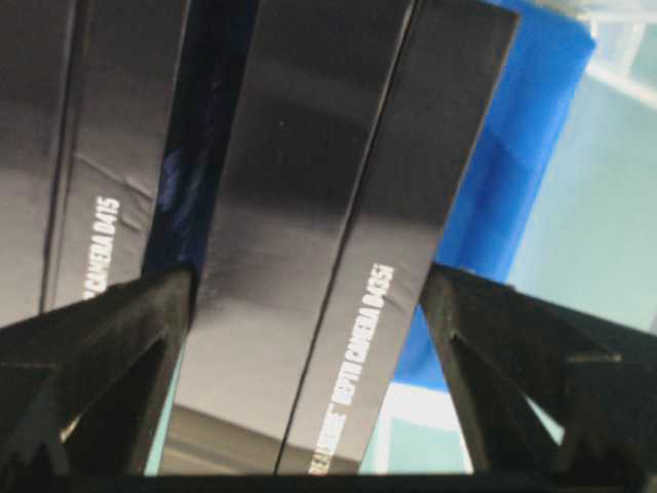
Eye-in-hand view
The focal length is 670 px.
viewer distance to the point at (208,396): 16.3 cm.
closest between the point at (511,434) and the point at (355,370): The point at (511,434).
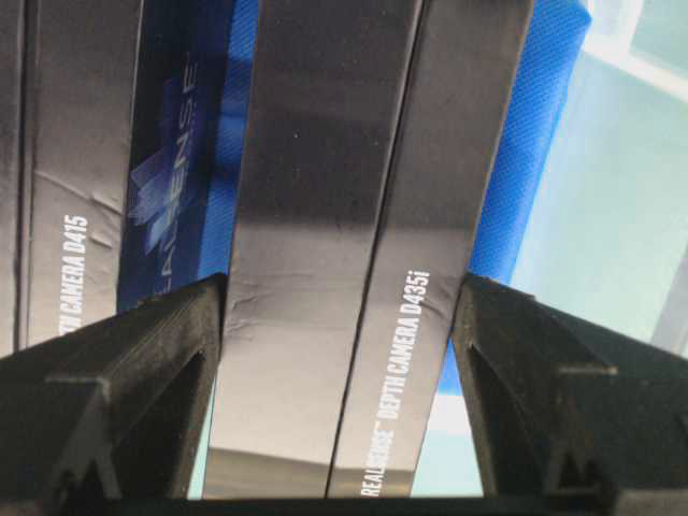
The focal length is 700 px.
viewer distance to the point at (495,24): 13.6 cm.
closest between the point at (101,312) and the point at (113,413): The point at (113,413).
